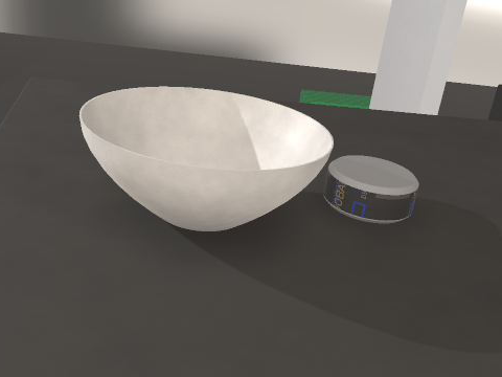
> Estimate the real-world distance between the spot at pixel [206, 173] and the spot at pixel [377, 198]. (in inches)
7.4
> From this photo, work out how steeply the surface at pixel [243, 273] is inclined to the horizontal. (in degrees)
0
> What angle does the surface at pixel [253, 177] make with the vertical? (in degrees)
11
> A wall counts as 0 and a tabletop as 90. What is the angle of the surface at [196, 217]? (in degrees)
45
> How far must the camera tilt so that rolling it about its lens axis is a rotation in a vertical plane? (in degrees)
23
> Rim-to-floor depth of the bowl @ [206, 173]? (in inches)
3.0
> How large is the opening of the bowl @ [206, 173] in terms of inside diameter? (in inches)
7.7
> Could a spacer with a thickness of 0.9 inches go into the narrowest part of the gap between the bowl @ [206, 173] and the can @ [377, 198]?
Yes
